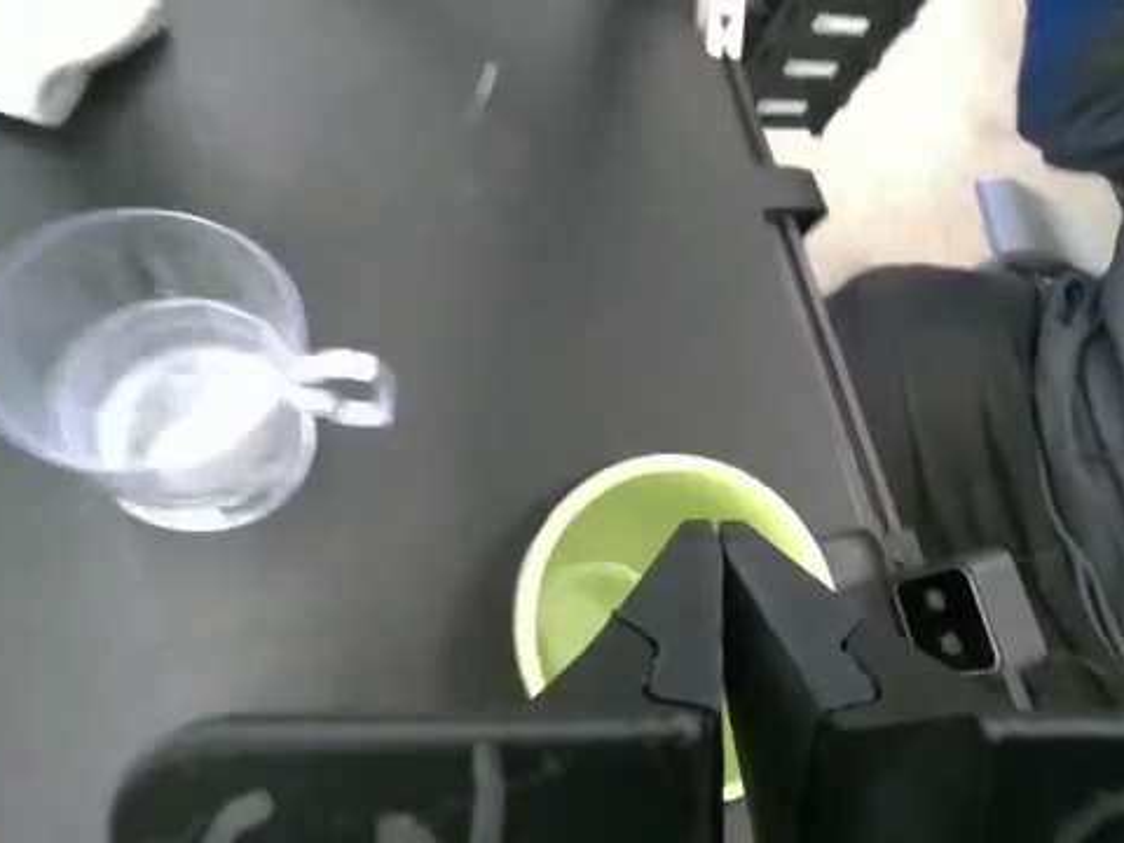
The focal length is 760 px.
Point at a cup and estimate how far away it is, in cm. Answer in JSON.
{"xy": [144, 373], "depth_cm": 24.3}
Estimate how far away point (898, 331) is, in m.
0.714
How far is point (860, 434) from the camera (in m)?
0.377
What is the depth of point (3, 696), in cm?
23.7
